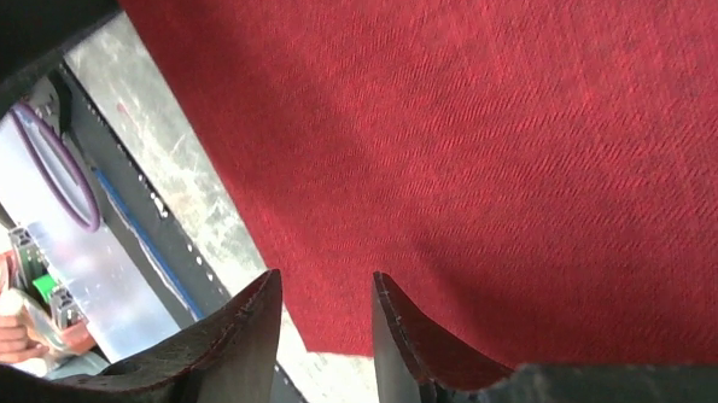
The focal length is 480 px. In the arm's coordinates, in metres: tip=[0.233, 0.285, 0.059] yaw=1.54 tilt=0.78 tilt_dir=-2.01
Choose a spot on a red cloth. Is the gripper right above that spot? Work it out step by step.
Red cloth: pixel (472, 118)
Where the gripper would land: (399, 231)
Offset right in the picture ~ 0.021 m
Offset up in the picture ~ 0.050 m
Picture right, in the arm's axes = (cos(yaw), sin(yaw)) = (cos(1.54), sin(1.54)) = (0.031, 1.000)
Picture up, in the arm's axes = (-sin(yaw), cos(yaw)) = (-1.000, 0.031)
Move = offset right * picture right + offset up * picture up = 0.021 * (0.031, 1.000) + 0.050 * (-1.000, 0.031) = (-0.049, 0.023) m
Target = tip + move = (0.233, 0.285) + (-0.049, 0.023) = (0.184, 0.308) m
Distance to move = sqrt((-0.049)**2 + 0.023**2) = 0.054 m
Lined up (within 0.02 m)? 0.054 >= 0.02, so no
